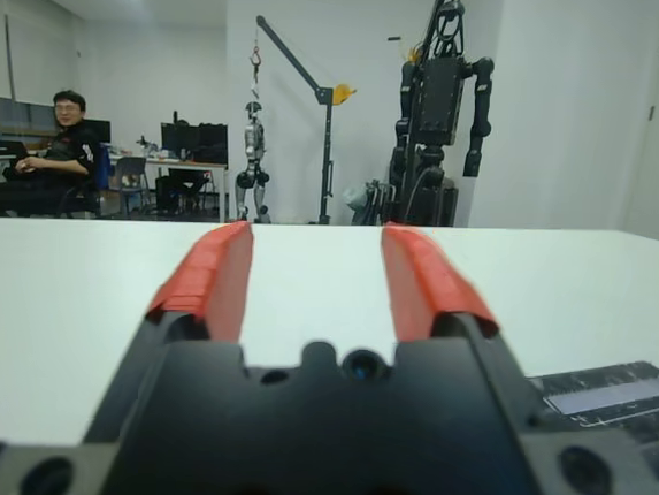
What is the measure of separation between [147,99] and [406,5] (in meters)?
2.645

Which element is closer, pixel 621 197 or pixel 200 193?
pixel 621 197

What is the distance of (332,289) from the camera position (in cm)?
34.1

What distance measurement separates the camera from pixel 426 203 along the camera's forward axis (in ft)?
4.645

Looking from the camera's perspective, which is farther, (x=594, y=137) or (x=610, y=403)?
(x=594, y=137)

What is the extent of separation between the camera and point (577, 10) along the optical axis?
1989 millimetres

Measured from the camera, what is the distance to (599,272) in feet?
1.391

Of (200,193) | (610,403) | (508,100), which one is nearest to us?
(610,403)

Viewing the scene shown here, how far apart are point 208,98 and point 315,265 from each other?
3674mm

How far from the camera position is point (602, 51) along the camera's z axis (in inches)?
80.49

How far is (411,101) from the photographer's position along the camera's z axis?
141.3cm

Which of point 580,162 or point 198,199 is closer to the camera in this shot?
point 580,162

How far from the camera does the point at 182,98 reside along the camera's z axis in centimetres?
353.0

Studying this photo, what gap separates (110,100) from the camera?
353.8 cm

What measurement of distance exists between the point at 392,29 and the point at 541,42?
86.7 centimetres

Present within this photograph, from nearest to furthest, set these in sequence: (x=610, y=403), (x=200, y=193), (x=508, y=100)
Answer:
(x=610, y=403), (x=508, y=100), (x=200, y=193)

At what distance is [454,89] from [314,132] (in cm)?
120.5

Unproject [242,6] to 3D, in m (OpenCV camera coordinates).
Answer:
(-0.548, -1.505, 2.225)

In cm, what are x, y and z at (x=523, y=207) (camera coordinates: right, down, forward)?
(122.7, -24.9, 223.7)

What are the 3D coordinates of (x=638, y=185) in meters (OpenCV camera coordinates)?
(1.954, -0.388, 2.228)

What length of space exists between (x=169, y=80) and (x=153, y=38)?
400 millimetres

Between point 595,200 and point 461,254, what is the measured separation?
7.775 feet

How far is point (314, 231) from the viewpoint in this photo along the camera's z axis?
55.5cm
